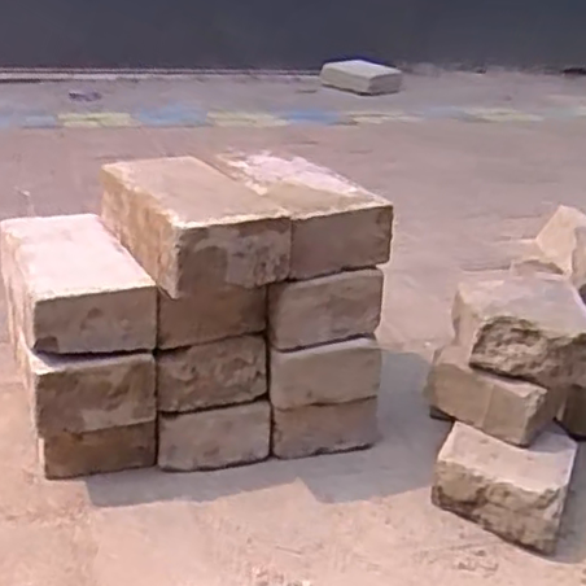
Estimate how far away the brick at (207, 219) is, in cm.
73.6
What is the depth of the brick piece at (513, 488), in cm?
71.7
